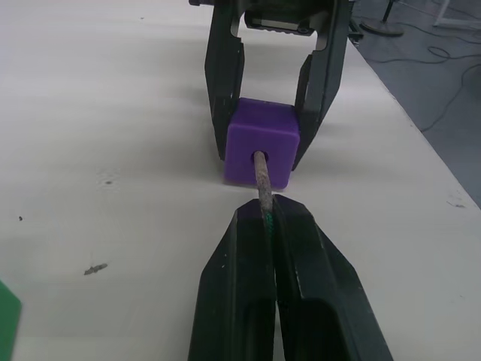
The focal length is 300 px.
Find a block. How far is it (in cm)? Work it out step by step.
Position in the image: (261, 143)
Opposite edges: (227, 138), (297, 150)
Apparent size = √((297 - 227)² + (150 - 138)²) = 71 px
Real size ≈ 2.9 cm
Depth = focal length · real size / apparent size = 300 · 2.9 / 71 = 12.3 cm
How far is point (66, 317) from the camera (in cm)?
9.1
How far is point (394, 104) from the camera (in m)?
0.203
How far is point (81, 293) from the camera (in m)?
0.097
